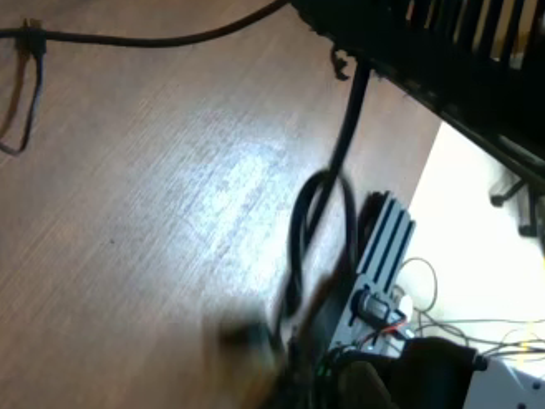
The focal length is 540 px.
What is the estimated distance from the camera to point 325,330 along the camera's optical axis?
1.649 ft

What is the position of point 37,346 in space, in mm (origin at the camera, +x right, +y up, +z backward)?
(-144, -88, -353)

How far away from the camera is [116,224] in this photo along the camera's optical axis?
39.1cm

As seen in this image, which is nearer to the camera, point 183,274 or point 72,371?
point 72,371

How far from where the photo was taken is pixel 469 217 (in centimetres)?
235.4

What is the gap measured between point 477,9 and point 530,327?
299.7 cm

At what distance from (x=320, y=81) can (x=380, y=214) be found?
148 millimetres

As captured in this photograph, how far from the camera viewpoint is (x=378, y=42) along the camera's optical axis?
0.12m

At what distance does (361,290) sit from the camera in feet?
1.67

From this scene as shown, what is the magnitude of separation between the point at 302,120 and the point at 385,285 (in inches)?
7.49

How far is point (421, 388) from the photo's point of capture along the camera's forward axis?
37.4 cm

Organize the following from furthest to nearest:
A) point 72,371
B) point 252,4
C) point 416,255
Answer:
point 416,255
point 252,4
point 72,371

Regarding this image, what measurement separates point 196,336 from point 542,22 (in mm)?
374

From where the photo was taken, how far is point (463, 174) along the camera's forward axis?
2.34m

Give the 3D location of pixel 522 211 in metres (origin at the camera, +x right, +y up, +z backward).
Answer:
(1.330, -0.036, -2.722)

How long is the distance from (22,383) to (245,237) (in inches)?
7.53

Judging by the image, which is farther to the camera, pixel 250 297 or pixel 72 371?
pixel 250 297

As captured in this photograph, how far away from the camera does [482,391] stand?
0.36 meters

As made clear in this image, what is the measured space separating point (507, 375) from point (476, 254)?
7.117ft

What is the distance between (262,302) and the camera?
47.1 centimetres

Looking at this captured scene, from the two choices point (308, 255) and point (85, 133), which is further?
point (308, 255)

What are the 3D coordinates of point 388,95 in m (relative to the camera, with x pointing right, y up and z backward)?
(0.134, 0.125, -0.604)

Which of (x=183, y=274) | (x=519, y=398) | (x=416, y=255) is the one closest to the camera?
(x=519, y=398)
